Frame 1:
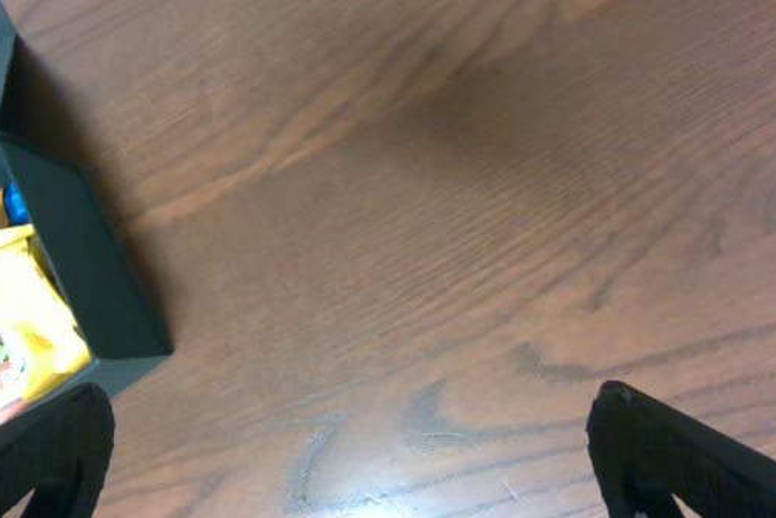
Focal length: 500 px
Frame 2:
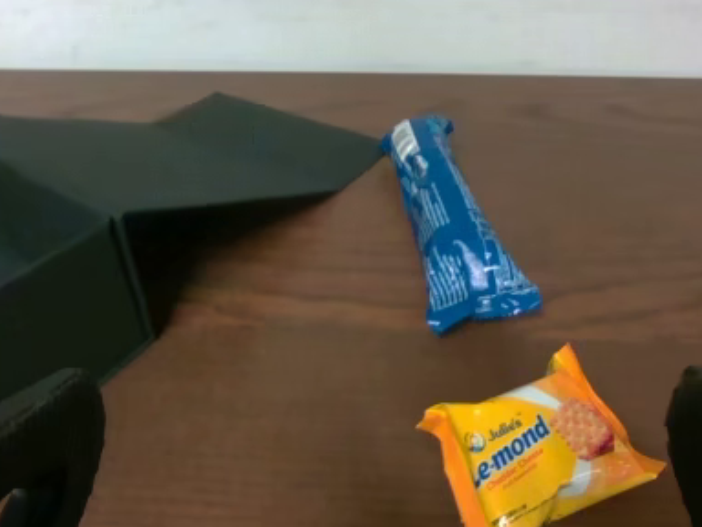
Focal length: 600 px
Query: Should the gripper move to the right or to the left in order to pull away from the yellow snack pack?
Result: left
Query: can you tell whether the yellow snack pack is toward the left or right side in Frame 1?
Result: left
